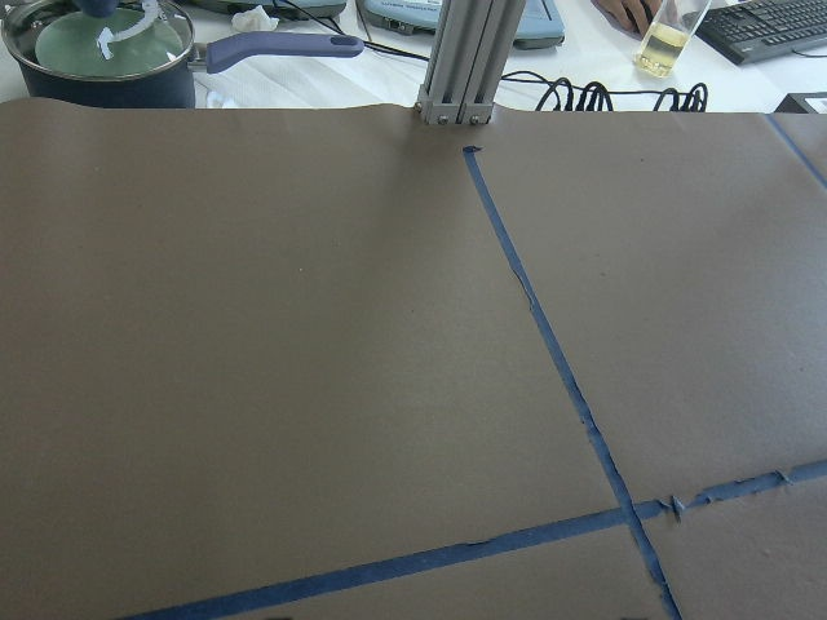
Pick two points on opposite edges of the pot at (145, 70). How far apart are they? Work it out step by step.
True span ≈ 31.4 cm
Opposite edges: (12, 54), (357, 54)
Span in the image = 357 − 12 = 345 px
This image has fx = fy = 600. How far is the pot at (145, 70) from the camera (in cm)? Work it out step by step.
Depth = focal length × true span ÷ span in the image = 600 × 31.4 ÷ 345 = 54.6 cm
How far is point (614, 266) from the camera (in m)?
0.50
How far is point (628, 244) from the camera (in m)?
0.52
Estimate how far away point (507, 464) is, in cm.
37.6
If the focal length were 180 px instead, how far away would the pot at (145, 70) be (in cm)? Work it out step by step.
Depth = focal length × true span ÷ span in the image = 180 × 31.4 ÷ 345 = 16.4 cm
